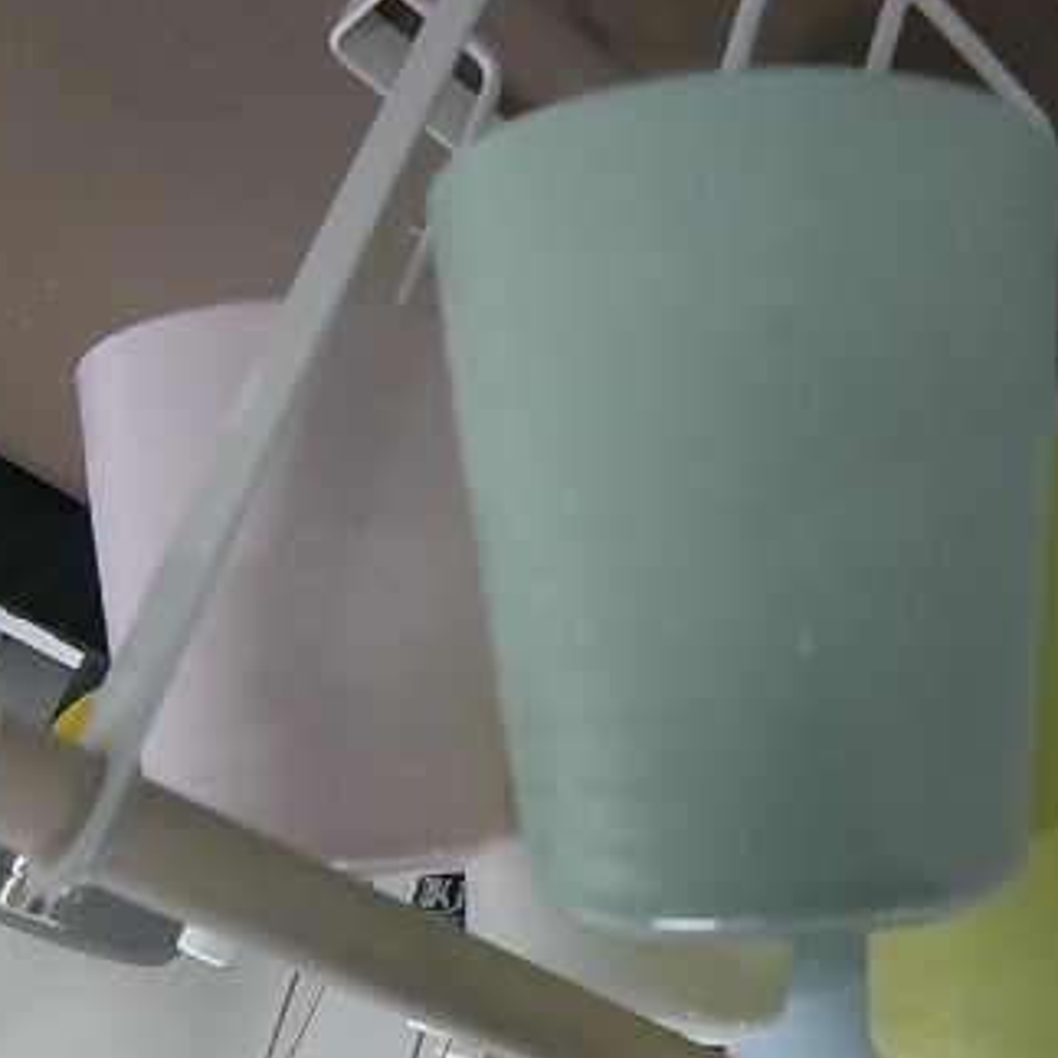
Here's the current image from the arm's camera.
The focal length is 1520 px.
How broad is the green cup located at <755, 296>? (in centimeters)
Approximately 6.2 cm.
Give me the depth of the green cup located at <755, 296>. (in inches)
The green cup located at <755, 296> sits about 5.8 in away.
